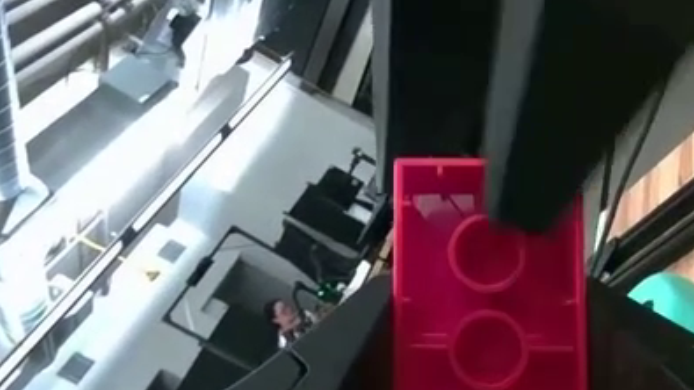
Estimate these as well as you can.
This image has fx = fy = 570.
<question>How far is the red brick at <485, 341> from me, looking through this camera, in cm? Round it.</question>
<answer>9 centimeters</answer>
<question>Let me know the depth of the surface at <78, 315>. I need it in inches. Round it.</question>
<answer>167 inches</answer>
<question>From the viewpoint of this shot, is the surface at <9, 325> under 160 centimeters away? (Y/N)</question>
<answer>N</answer>
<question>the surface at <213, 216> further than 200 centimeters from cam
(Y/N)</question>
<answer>Y</answer>
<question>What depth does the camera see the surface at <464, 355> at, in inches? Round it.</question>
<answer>4 inches</answer>
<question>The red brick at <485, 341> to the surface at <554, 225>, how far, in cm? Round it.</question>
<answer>2 centimeters</answer>
